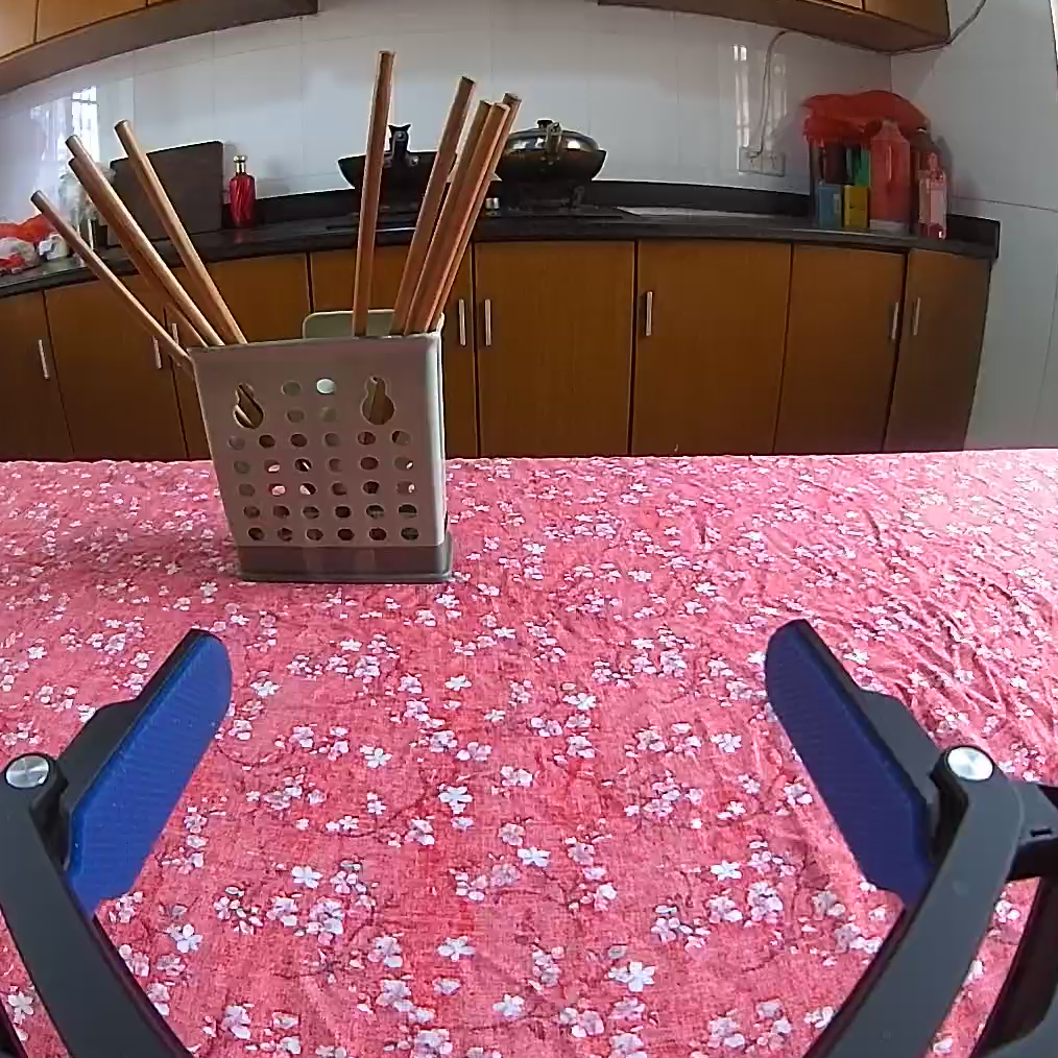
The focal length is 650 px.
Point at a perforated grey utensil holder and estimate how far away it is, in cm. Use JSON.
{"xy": [323, 430], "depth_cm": 31.2}
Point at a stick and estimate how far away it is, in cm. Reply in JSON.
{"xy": [410, 288], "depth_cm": 28.2}
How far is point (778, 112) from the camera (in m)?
1.767
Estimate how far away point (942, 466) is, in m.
0.478
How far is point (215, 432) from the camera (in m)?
0.312
